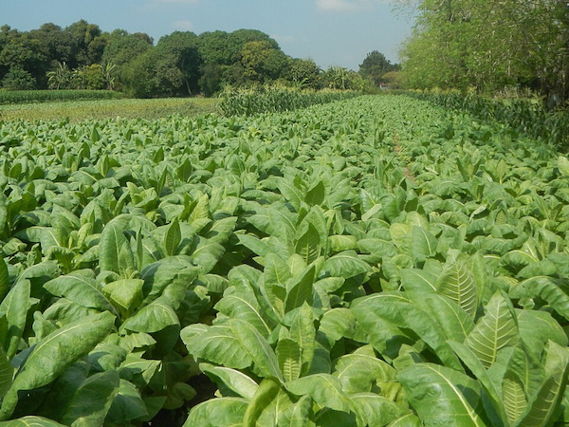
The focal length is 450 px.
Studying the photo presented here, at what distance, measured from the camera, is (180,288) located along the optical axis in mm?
2305

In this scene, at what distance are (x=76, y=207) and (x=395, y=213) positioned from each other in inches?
106

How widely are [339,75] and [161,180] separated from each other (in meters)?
75.2

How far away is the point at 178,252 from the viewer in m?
2.85

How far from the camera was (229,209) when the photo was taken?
3.57 meters

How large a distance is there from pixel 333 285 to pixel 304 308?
1.78 ft

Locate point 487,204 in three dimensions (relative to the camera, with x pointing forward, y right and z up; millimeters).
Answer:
(4283, 1884, 84)

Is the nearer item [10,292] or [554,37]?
[10,292]

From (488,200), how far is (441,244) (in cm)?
215

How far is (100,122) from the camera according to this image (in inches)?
474

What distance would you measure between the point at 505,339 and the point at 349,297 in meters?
1.14

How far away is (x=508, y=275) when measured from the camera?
2.60 meters

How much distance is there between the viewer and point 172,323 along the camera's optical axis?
205 centimetres

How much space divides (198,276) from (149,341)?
63 centimetres

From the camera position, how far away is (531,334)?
1680mm

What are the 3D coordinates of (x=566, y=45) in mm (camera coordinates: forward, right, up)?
(15725, 9531, 5697)

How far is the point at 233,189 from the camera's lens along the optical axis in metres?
4.04

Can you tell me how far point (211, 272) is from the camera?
337 cm

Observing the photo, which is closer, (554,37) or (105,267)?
(105,267)

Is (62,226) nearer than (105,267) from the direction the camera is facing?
No

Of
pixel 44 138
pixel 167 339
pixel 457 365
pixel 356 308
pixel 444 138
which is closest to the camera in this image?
pixel 457 365

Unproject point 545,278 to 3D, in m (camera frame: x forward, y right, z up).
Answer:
(2.11, 1.18, -0.29)

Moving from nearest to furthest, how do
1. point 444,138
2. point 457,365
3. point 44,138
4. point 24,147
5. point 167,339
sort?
1. point 457,365
2. point 167,339
3. point 24,147
4. point 44,138
5. point 444,138
